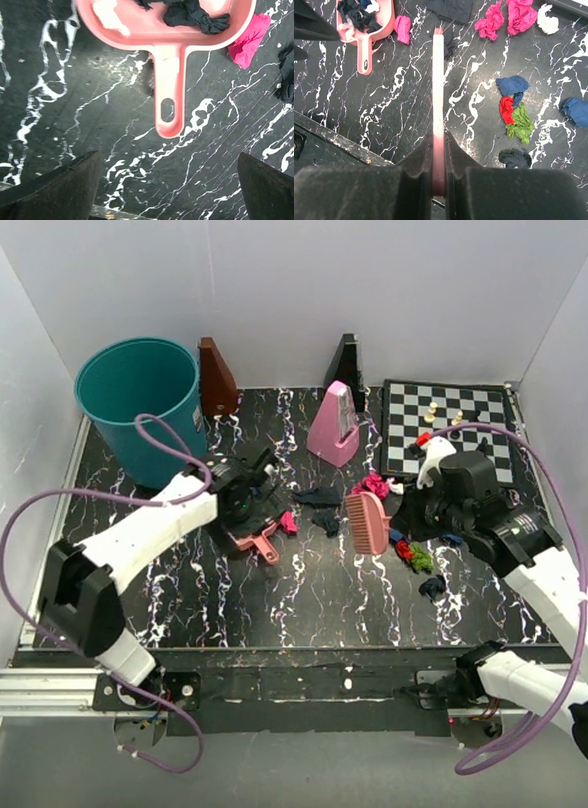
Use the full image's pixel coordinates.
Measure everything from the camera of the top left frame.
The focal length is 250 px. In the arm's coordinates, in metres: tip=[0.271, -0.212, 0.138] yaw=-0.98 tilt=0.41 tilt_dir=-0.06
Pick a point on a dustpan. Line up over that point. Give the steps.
Dustpan: pixel (169, 83)
Spot straight below the gripper: (139, 86)
Offset right in the image: about 0.021 m
Offset up in the image: about 0.015 m
Image right, in the arm's axes = (cos(yaw), sin(yaw)) = (cos(-0.98), sin(-0.98)) = (0.557, -0.830)
Image up, in the arm's axes = (-sin(yaw), cos(yaw)) = (0.830, 0.557)
Move = offset right * image right + offset up * image up = 0.021 * (0.557, -0.830) + 0.015 * (0.830, 0.557) = (0.024, -0.009) m
Target = tip + move = (0.271, -0.212) + (0.024, -0.009) = (0.295, -0.221) m
Distance to move = sqrt(0.024^2 + (-0.009)^2) = 0.026 m
Lined up before moving (within 0.02 m)? 0.026 >= 0.02, so no
